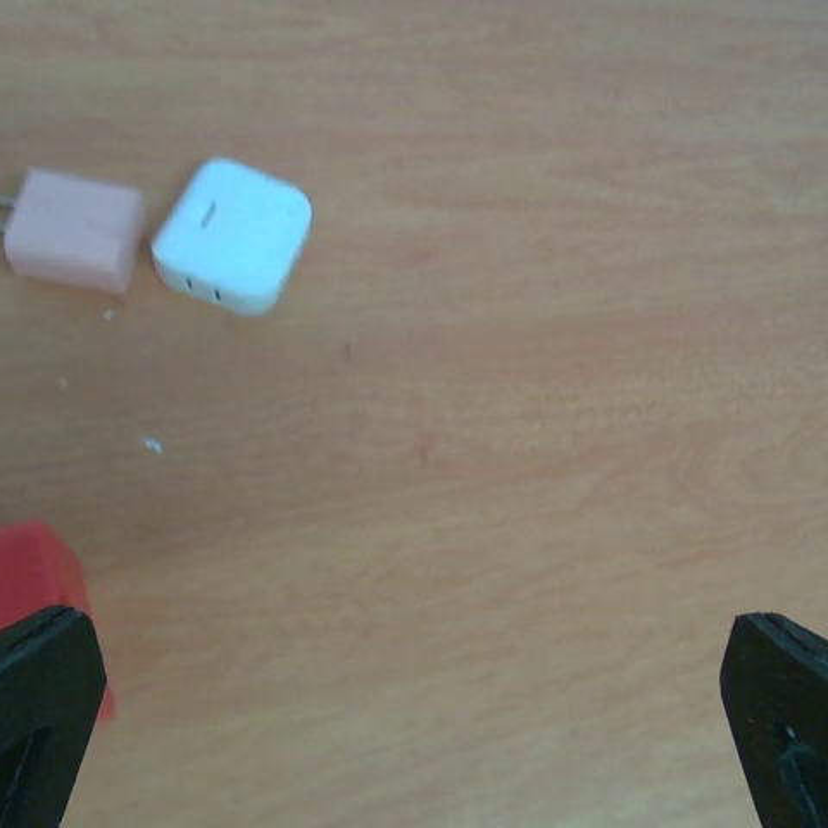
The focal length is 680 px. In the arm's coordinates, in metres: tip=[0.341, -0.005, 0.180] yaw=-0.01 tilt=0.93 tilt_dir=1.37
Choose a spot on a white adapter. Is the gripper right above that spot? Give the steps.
White adapter: at (228, 245)
Where the gripper would land: (295, 700)
Error right in the picture: about -0.047 m
Error up in the picture: about 0.177 m
Picture right, in the arm's axes = (cos(yaw), sin(yaw)) = (cos(-0.01), sin(-0.01)) = (1.000, -0.010)
Picture up, in the arm's axes = (-sin(yaw), cos(yaw)) = (0.010, 1.000)
Move = error right * picture right + error up * picture up = -0.047 * (1.000, -0.010) + 0.177 * (0.010, 1.000) = (-0.045, 0.177) m
Target = tip + move = (0.341, -0.005) + (-0.045, 0.177) = (0.296, 0.172) m
Distance to move = sqrt((-0.045)^2 + 0.177^2) = 0.183 m
Lined up (within 0.02 m)? 0.183 >= 0.02, so no
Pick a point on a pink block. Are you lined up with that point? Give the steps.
Pink block: at (75, 228)
Where the gripper would land: (295, 700)
Error right in the picture: about -0.104 m
Error up in the picture: about 0.165 m
Picture right, in the arm's axes = (cos(yaw), sin(yaw)) = (cos(-0.01), sin(-0.01)) = (1.000, -0.010)
Picture up, in the arm's axes = (-sin(yaw), cos(yaw)) = (0.010, 1.000)
Move = error right * picture right + error up * picture up = -0.104 * (1.000, -0.010) + 0.165 * (0.010, 1.000) = (-0.102, 0.166) m
Target = tip + move = (0.341, -0.005) + (-0.102, 0.166) = (0.239, 0.161) m
Distance to move = sqrt((-0.102)^2 + 0.166^2) = 0.195 m
Lined up (within 0.02 m)? 0.195 >= 0.02, so no
